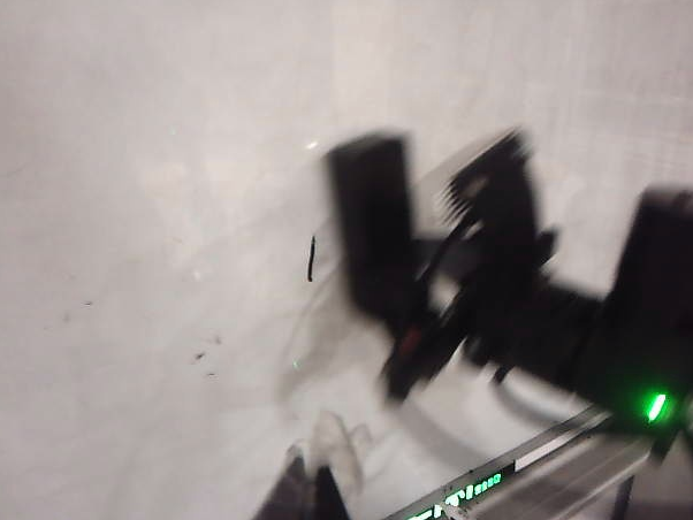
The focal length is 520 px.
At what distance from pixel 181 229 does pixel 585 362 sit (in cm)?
22.5

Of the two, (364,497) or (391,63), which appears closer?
(391,63)

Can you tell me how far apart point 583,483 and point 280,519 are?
0.495 meters

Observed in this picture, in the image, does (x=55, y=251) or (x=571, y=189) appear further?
(x=571, y=189)

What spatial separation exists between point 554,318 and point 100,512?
0.296m

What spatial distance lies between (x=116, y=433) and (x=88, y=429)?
0.66 inches

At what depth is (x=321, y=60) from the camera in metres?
0.308

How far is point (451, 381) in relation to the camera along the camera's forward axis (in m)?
0.471

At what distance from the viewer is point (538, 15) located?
38.9 centimetres

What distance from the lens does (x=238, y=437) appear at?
364mm

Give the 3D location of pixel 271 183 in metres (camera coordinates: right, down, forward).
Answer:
(-0.045, -0.046, 0.314)

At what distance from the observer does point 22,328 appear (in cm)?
26.8

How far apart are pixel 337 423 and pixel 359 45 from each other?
0.276 meters

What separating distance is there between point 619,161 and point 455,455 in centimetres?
32.5

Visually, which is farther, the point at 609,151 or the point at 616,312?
the point at 609,151

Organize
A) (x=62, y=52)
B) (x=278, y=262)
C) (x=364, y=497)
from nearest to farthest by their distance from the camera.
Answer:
(x=62, y=52)
(x=278, y=262)
(x=364, y=497)

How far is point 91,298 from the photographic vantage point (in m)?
0.281

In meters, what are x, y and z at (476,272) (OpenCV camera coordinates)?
(0.072, 0.007, 0.286)

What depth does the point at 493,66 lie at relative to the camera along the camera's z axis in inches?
14.92

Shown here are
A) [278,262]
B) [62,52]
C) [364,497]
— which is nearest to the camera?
[62,52]

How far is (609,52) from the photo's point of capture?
17.22 inches

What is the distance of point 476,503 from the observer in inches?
21.19

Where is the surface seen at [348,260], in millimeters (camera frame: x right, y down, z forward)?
(1, 0, 360)
